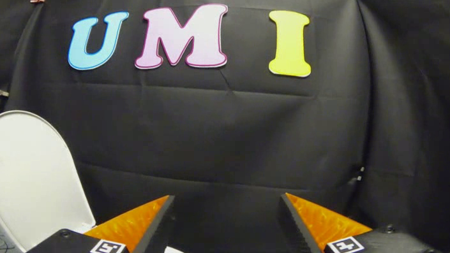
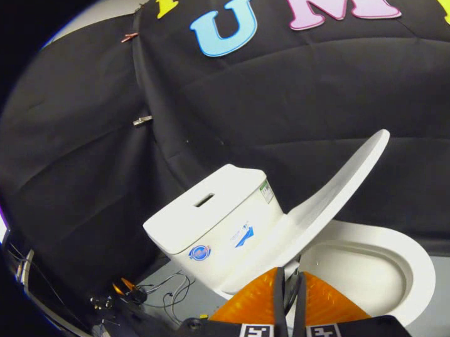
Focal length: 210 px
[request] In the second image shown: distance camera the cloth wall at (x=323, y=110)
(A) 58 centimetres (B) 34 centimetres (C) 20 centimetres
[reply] A
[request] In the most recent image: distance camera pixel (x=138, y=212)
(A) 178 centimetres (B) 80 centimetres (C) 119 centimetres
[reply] C
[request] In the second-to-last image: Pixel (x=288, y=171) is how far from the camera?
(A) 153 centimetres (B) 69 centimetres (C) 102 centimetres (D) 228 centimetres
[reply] B
